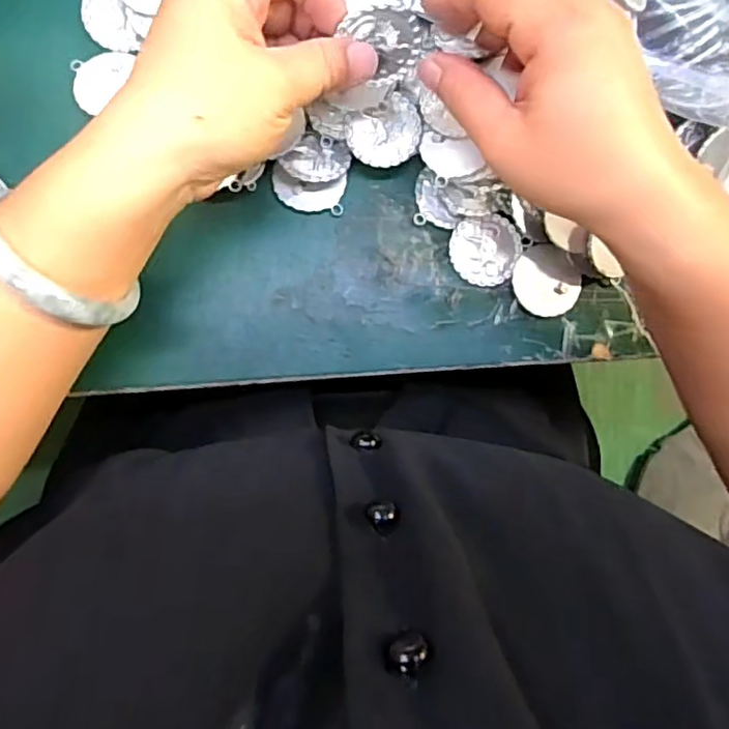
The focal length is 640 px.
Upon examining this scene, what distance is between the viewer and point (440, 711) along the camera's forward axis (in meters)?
0.16

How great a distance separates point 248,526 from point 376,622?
54 millimetres

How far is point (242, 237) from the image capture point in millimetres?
316

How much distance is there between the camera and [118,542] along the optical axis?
19.9 centimetres

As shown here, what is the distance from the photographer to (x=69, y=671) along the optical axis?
166 millimetres

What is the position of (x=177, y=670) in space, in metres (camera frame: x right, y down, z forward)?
(-0.047, 0.075, 0.170)

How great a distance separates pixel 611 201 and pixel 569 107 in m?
0.04

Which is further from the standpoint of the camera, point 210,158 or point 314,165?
point 314,165

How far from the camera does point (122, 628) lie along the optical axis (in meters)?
0.18

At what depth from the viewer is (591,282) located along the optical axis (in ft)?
1.10

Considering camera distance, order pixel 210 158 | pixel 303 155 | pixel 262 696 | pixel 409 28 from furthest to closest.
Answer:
pixel 303 155 → pixel 409 28 → pixel 210 158 → pixel 262 696

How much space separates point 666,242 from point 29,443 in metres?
0.27

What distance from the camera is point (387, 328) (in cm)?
32.6

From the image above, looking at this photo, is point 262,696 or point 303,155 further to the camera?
point 303,155

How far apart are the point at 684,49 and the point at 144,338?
0.29 m

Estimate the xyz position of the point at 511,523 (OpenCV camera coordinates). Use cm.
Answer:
(4.8, 5.1, 21.8)

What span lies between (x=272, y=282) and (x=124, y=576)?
0.17 meters

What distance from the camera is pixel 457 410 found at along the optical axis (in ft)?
1.17

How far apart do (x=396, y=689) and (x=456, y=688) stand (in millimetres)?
15

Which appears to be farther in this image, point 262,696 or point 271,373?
point 271,373

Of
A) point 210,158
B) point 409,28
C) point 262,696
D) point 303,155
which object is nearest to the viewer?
point 262,696

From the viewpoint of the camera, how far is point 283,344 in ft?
1.05

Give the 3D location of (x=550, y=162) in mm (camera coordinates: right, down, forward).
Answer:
(67, -74, 222)
